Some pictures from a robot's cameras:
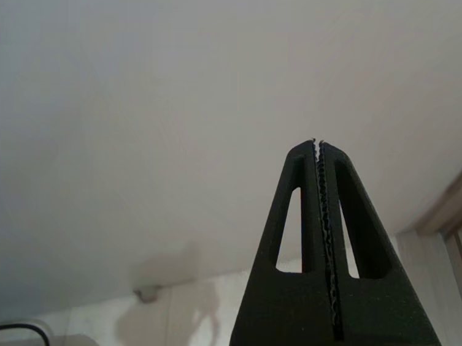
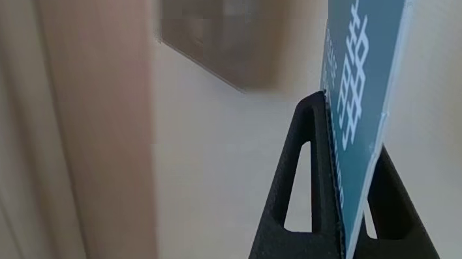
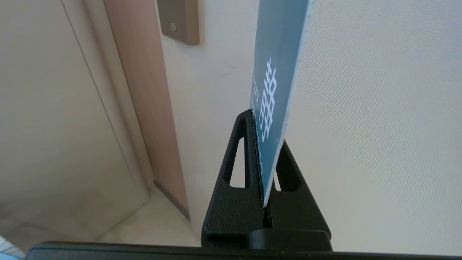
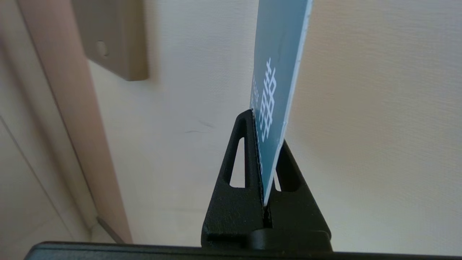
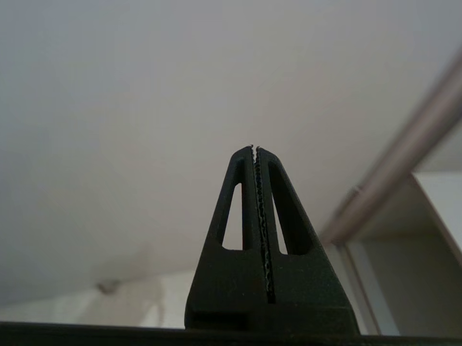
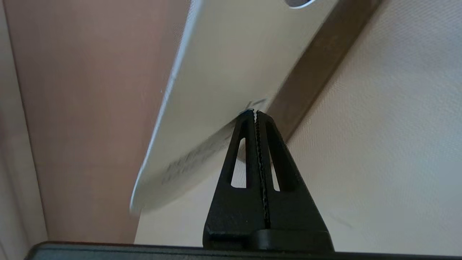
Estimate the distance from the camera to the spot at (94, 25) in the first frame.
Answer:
About 16.8 inches.
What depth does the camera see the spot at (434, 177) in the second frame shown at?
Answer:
Maybe 6.6 inches.
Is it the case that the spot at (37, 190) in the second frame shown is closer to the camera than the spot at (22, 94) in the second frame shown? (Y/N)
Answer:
N
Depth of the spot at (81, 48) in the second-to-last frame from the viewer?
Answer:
The camera is 13.8 inches from the spot at (81, 48) in the second-to-last frame.
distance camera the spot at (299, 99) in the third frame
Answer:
Somewhere near 12.3 inches.
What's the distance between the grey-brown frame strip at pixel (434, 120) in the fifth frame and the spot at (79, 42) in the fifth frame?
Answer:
I get 22.9 inches.
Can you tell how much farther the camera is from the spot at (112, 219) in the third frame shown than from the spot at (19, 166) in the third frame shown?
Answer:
It's 13.4 inches farther away.
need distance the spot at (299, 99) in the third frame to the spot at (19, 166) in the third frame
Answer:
Best guess: 29.1 inches.
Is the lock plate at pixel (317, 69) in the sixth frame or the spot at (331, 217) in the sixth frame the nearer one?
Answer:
Looks like the lock plate at pixel (317, 69) in the sixth frame.
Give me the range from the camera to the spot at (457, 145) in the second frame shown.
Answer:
It's roughly 6.1 inches from the lens.
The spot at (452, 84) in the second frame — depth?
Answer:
I'd estimate 5.8 inches.
